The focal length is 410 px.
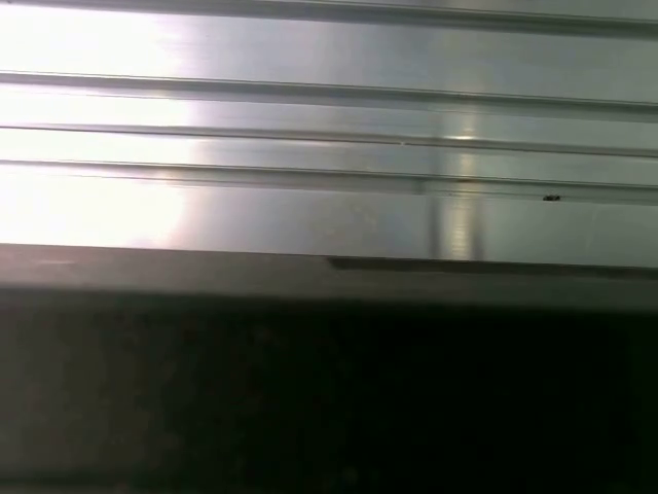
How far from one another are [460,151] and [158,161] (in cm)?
14.6

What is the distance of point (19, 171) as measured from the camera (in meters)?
0.195

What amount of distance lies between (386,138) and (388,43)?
0.044 metres

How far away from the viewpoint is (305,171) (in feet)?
0.653

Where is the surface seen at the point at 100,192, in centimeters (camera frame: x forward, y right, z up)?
(19.7, -11.0, 2.8)

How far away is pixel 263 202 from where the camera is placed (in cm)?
20.0

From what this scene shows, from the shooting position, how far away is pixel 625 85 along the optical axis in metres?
0.197

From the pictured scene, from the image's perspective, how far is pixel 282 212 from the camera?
0.200 meters

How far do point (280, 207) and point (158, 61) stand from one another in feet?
0.290

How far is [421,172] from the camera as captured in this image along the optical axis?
20.0 centimetres

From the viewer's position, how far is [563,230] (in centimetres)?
20.5

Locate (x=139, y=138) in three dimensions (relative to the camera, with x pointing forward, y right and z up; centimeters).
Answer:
(19.5, -9.0, 5.4)

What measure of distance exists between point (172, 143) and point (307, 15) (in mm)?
88

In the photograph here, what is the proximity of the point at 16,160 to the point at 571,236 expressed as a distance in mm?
276

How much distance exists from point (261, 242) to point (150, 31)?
0.111 metres

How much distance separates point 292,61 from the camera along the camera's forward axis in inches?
7.53

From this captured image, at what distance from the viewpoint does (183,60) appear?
0.190 metres

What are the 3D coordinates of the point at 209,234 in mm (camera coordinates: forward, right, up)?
(200, -58, 8)
